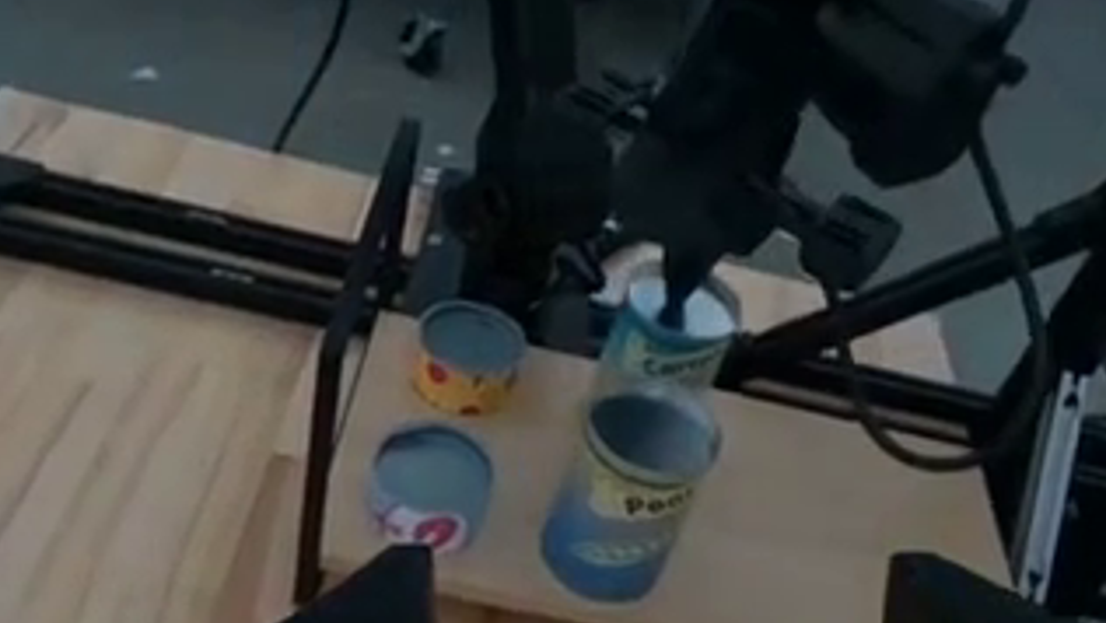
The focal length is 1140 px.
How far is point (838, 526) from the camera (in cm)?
67.4
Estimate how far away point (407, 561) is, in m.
0.102
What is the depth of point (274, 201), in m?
0.830
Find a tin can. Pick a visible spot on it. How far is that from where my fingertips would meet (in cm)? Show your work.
Where the fingertips would meet: at (686, 614), depth ≈ 11.0 cm
Tin can: at (656, 351), depth ≈ 60.8 cm
Ahead = object depth − fingertip depth = 60.8 − 11.0 = 49.8 cm
Right of the fingertips ≈ 3.0 cm
Down from the fingertips ≈ -5.4 cm
Straight-line distance = √(ahead² + right² + down²) = √(49.8² + 3.0² + (-5.4)²) = 50.2 cm
